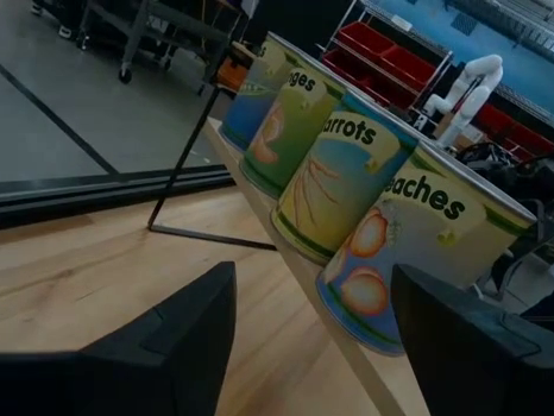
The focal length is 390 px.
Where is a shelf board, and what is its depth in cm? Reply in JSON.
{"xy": [383, 372], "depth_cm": 19.4}
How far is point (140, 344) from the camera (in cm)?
6.2
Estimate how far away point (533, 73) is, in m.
3.48
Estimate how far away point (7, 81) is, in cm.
230.1
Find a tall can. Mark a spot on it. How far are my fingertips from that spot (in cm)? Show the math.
Where the fingertips would meet: at (322, 284), depth ≈ 11.0 cm
Tall can: at (277, 58), depth ≈ 32.4 cm
Forward = object depth - fingertip depth = 32.4 - 11.0 = 21.4 cm
Right of the fingertips ≈ -1.8 cm
Down from the fingertips ≈ -15.3 cm
Straight-line distance = sqrt(forward^2 + right^2 + down^2) = sqrt(21.4^2 + (-1.8)^2 + (-15.3)^2) = 26.4 cm
